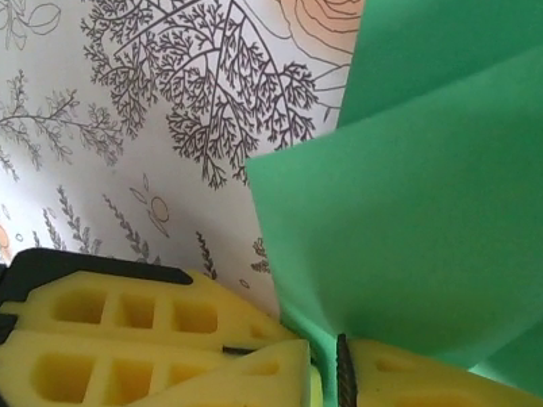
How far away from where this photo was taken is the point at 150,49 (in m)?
0.13

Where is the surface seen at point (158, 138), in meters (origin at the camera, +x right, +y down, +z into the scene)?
(-0.029, -0.017, 0.139)

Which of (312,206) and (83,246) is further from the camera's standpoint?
(83,246)

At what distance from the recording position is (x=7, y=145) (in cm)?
20.7

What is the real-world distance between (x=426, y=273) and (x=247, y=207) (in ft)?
0.20

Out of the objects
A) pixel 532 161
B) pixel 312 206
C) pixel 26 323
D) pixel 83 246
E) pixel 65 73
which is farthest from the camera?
pixel 83 246

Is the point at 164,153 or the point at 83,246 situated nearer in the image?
the point at 164,153

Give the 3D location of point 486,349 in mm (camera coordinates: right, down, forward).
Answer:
(30, 20, 72)

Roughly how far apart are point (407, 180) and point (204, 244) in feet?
0.27

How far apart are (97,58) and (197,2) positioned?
46mm

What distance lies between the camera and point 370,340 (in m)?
0.09

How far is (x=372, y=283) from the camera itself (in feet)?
0.25

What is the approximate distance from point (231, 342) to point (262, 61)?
0.06m

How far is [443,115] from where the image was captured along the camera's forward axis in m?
0.06

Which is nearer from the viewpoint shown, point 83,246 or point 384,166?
point 384,166

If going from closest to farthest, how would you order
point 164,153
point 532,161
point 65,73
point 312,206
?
point 532,161 → point 312,206 → point 164,153 → point 65,73

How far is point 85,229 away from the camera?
0.603 feet

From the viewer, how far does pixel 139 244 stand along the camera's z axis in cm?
16.3

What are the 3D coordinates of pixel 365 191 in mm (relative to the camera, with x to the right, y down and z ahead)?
(13, -2, 71)

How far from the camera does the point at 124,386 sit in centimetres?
10.7

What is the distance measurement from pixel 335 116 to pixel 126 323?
65mm

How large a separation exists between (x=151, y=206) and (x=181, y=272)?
27mm

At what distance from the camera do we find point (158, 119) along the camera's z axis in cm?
13.7
